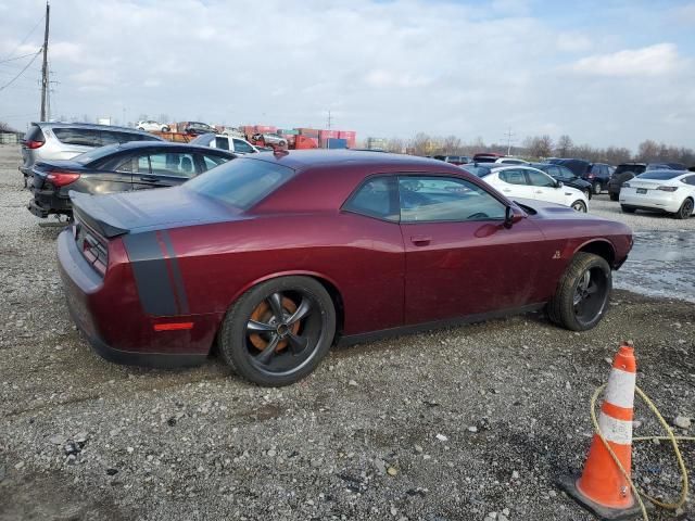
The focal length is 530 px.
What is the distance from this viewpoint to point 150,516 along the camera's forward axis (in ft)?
7.41

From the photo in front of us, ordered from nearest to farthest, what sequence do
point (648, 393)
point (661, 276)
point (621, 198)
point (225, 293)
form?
point (225, 293) < point (648, 393) < point (661, 276) < point (621, 198)

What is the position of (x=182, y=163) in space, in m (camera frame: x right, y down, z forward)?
(-2.43, -1.44, 7.84)

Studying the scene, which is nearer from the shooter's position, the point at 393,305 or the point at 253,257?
the point at 253,257

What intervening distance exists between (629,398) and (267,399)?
198 centimetres

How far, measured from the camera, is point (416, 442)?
2928 mm

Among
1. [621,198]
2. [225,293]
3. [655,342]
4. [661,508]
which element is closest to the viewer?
[661,508]

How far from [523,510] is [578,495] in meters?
0.31

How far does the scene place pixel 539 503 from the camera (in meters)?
2.50

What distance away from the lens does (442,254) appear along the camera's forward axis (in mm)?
3787

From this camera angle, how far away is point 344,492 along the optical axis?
249 centimetres

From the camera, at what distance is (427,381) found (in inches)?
144

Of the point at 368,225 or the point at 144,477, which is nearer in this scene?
the point at 144,477

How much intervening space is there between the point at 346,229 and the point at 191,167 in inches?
203

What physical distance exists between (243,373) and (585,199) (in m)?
12.7

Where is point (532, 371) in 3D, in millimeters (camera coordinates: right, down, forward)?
(1370, 823, 3922)

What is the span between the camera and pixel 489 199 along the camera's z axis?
13.9 feet

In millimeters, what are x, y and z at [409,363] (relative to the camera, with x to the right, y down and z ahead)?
(460, 756, 3908)

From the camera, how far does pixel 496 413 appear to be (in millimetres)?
3287

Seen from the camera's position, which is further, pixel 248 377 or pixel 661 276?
pixel 661 276

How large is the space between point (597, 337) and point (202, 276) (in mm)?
3582

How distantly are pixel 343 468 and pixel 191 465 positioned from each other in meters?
0.75

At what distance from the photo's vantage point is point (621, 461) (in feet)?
8.14
